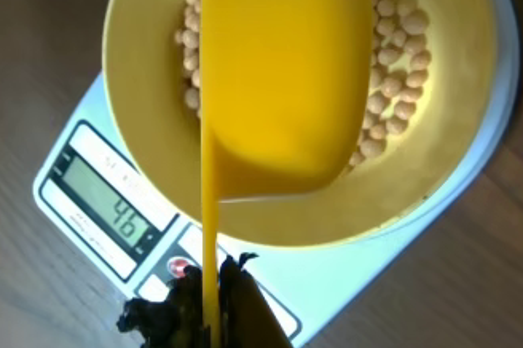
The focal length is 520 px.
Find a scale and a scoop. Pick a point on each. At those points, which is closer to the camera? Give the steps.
Scale: at (126, 227), depth ≈ 25.6 cm
Scoop: at (286, 51), depth ≈ 8.7 cm
Depths: 8.7 < 25.6
Closer: scoop
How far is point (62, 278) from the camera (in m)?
0.29
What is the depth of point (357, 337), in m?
0.24
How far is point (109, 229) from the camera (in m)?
0.26
